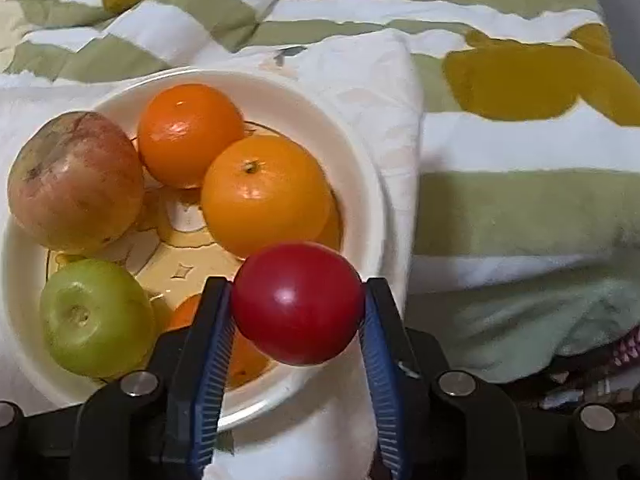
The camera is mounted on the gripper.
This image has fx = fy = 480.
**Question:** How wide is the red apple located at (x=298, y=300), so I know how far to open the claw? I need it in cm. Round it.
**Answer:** 3

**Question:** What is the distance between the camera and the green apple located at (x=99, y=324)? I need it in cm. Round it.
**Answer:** 17

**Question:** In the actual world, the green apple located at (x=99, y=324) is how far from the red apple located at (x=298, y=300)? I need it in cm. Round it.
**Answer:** 11

